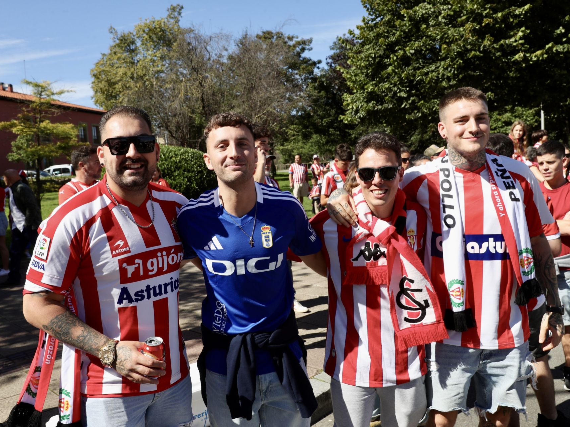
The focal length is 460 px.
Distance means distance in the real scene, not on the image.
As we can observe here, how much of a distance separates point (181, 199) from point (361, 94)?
2179cm

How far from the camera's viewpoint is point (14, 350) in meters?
5.10

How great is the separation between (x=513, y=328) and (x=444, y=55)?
17722 millimetres

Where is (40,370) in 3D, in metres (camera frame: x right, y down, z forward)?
(-1.14, 0.73, 2.13)

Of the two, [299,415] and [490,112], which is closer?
[299,415]

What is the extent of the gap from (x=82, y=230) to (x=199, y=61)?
2294cm

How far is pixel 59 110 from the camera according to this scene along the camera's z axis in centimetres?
2775

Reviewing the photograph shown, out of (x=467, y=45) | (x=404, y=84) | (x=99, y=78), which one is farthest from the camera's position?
(x=99, y=78)

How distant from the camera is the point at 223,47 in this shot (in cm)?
2387

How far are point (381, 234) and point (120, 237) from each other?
4.38ft

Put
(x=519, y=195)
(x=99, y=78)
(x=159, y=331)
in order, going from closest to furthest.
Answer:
1. (x=159, y=331)
2. (x=519, y=195)
3. (x=99, y=78)

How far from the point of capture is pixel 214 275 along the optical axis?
2.29 m

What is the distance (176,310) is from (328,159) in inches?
1649

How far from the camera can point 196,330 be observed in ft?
18.2

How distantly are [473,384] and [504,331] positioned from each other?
2074 mm

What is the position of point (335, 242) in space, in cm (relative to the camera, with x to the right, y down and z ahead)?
(28, 16, 256)

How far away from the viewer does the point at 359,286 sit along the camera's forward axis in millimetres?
2498

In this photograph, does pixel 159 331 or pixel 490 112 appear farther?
pixel 490 112

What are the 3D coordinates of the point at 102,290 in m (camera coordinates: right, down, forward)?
(-0.84, 0.35, 2.12)

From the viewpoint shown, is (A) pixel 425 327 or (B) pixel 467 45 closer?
(A) pixel 425 327

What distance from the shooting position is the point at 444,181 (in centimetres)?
274

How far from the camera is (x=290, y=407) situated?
231cm

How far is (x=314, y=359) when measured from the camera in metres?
4.61
